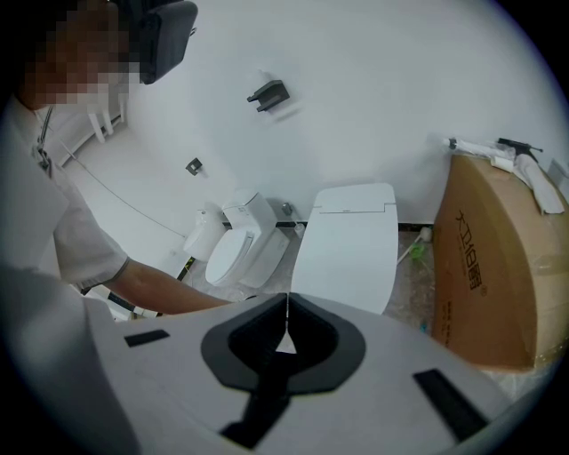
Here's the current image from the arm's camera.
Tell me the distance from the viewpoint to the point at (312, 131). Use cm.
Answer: 60.7
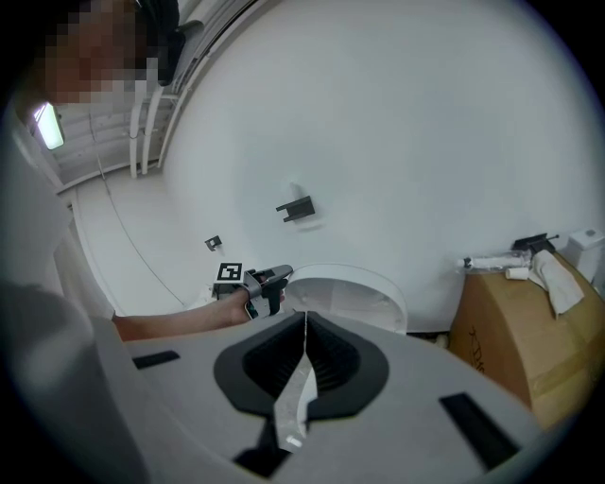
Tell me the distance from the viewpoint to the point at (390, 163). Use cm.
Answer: 48.3
